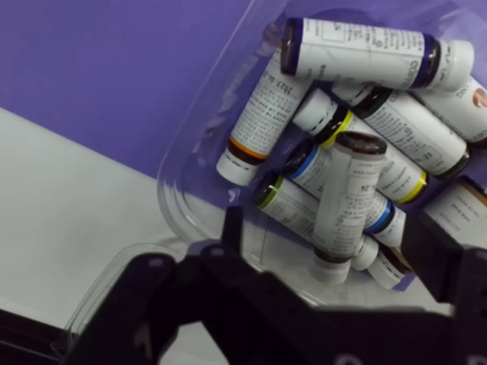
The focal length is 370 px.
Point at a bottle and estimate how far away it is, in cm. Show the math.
Pixel: (340, 52)
Edges: (282, 45), (471, 68)
Size in pixels = √((471 - 282)² + (68 - 45)²) = 190 px
Actual size ≈ 7.9 cm
Distance = focal length × actual size / size in pixels = 370 × 7.9 / 190 = 15.4 cm
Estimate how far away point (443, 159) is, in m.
0.188
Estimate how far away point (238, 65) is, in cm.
20.1
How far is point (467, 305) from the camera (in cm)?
8.9
